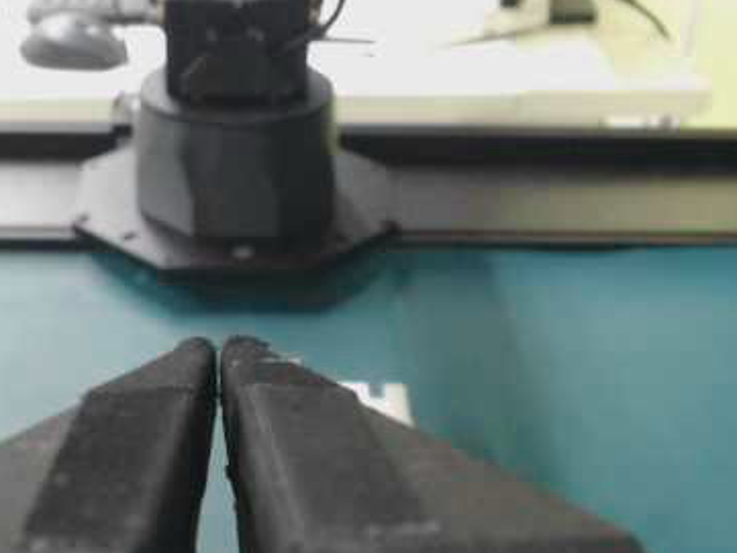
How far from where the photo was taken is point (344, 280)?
805mm

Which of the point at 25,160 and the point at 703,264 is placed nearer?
the point at 703,264

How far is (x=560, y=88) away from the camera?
114.5 cm

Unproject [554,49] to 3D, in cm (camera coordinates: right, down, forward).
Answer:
(16.7, -20.5, 123.3)

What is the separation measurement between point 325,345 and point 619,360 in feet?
0.53

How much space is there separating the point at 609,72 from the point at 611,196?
283 mm

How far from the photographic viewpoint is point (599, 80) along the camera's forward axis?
45.81 inches

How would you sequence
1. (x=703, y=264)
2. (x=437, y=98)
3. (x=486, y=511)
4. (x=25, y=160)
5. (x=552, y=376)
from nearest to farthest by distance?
(x=486, y=511) → (x=552, y=376) → (x=703, y=264) → (x=25, y=160) → (x=437, y=98)

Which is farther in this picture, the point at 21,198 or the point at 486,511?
the point at 21,198

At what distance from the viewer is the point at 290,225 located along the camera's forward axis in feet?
2.56

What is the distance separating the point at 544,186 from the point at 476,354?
0.24 meters

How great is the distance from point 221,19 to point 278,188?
0.11 meters

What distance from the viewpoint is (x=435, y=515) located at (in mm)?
95

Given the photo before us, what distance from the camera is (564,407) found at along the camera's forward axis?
691mm

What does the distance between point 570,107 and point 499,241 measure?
0.33 meters

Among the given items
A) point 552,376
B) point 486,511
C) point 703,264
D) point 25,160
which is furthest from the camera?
point 25,160

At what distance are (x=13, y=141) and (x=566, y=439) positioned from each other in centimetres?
48.9

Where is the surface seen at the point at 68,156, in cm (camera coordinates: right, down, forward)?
(-21.8, -8.8, 95.6)

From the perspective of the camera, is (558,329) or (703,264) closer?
(558,329)

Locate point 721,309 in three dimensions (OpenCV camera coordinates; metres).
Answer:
(0.205, 0.020, 0.797)

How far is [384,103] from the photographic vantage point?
3.660ft

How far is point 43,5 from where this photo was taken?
128.9cm

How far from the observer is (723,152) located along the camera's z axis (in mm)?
999
